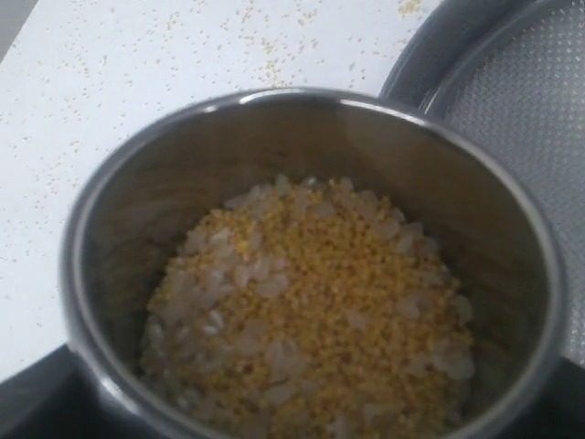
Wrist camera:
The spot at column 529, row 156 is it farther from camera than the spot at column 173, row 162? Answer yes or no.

Yes

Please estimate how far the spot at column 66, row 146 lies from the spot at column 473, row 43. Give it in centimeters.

31.3 centimetres

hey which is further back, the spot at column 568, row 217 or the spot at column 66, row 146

The spot at column 66, row 146

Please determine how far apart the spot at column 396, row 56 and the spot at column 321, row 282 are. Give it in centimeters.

17.9 centimetres

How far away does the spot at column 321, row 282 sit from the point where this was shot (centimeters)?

9.9 centimetres

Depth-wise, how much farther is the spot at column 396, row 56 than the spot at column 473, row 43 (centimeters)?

3.8 centimetres

